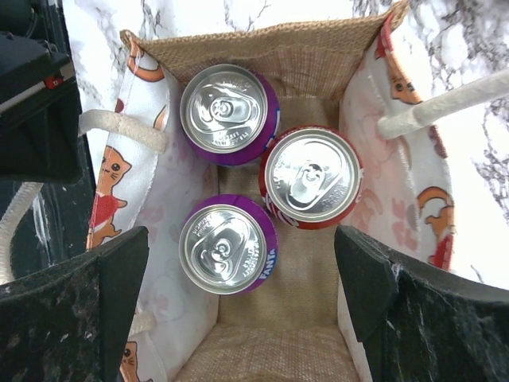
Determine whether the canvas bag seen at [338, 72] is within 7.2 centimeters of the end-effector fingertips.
no
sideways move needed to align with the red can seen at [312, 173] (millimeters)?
About 39 millimeters to the right, I think.
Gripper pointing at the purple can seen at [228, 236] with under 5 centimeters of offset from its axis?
yes
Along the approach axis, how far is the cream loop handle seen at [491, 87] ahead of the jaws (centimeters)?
1.7 centimeters forward.
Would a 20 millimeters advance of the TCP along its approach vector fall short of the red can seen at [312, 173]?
yes
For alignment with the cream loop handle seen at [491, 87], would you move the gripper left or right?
That's right.
